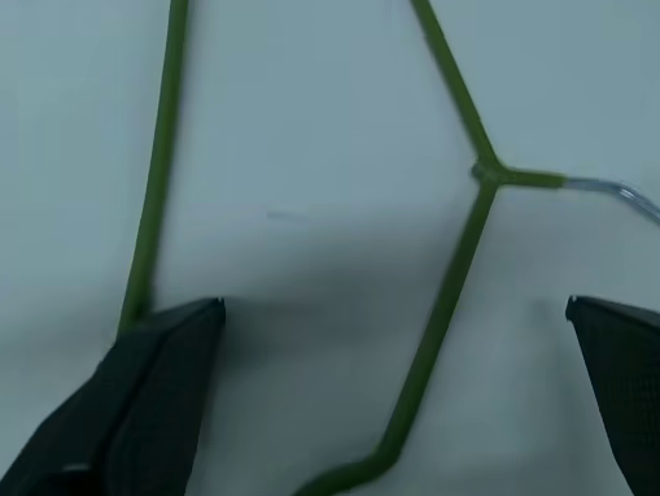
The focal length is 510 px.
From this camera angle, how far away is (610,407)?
0.084 metres

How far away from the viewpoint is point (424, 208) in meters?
0.115

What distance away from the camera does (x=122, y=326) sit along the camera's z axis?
0.321 feet

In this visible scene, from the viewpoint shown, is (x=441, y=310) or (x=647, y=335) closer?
(x=647, y=335)

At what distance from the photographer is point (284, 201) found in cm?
11.1

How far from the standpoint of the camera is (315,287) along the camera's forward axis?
10.7 centimetres

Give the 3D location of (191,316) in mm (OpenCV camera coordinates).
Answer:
(-22, 11, 82)

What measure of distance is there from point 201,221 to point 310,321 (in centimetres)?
3.1

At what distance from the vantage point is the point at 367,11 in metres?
0.133

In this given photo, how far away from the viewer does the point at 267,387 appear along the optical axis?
0.100 m

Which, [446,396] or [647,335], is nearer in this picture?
[647,335]

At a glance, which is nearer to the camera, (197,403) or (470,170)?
(197,403)

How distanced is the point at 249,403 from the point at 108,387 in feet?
0.126

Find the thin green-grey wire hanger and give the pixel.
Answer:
(476, 226)

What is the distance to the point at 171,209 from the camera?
4.19 inches

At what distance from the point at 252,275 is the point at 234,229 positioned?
0.42 inches

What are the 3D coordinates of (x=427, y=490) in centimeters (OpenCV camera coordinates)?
(1.9, 4.7, 9.7)
